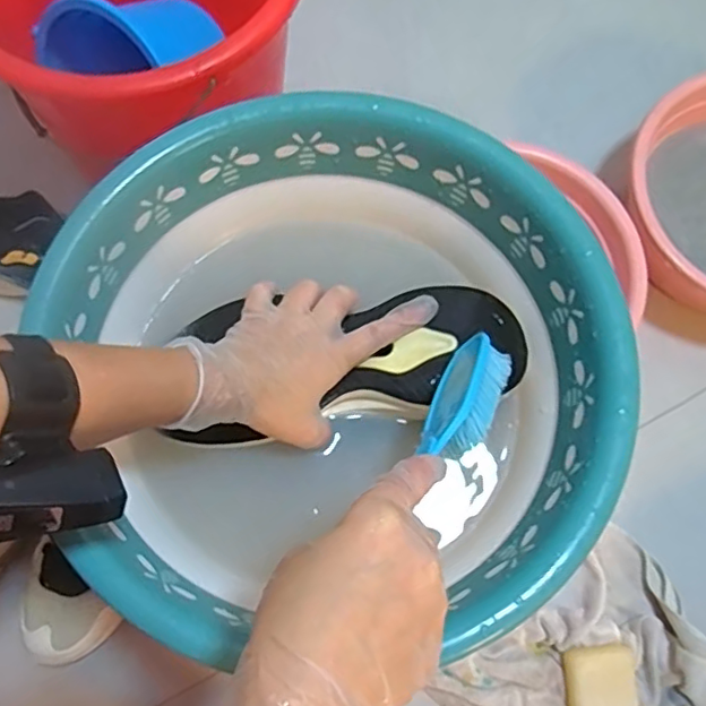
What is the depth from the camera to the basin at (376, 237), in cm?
44.1
